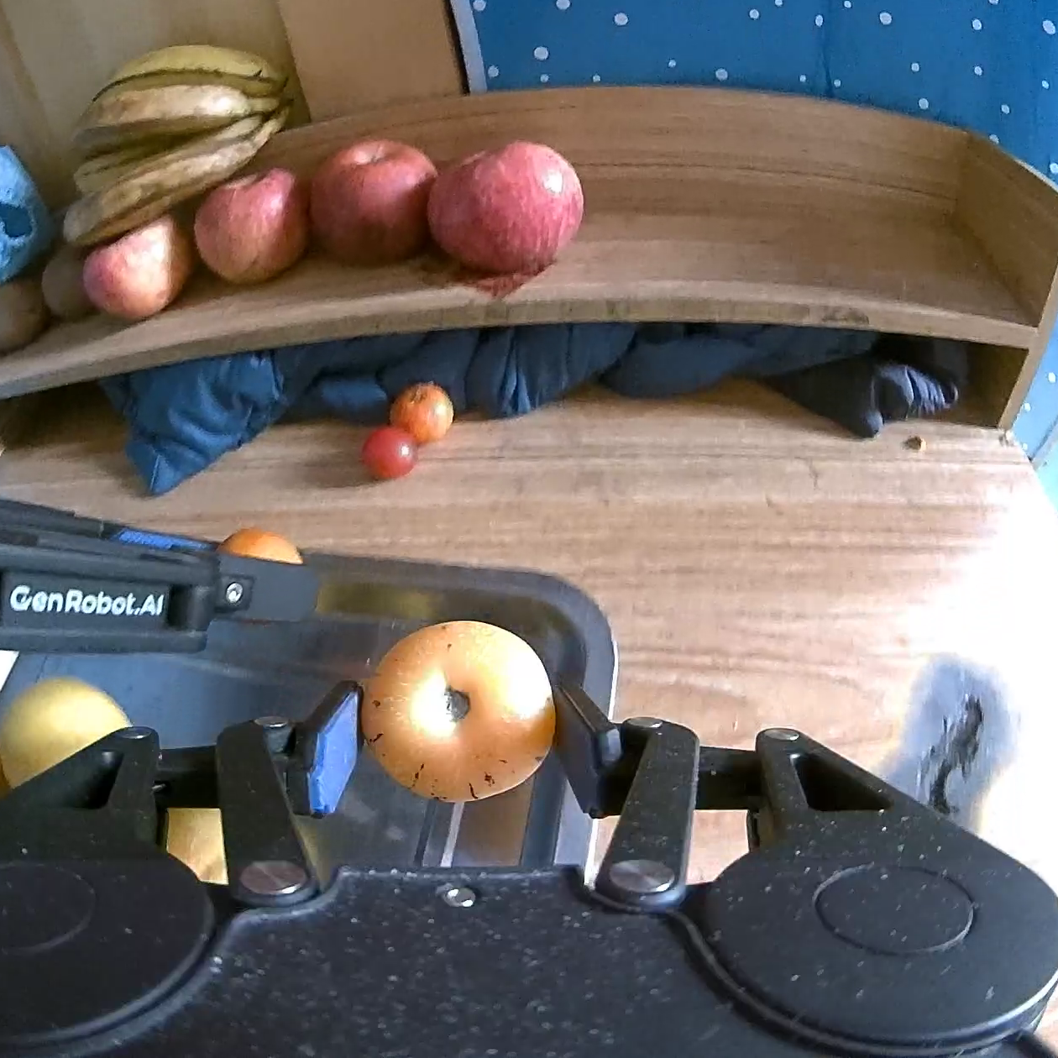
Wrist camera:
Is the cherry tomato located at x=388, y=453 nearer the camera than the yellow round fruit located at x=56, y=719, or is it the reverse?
the yellow round fruit
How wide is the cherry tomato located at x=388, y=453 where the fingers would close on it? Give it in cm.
2.5 cm
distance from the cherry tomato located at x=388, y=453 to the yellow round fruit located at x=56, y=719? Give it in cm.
17.9 cm
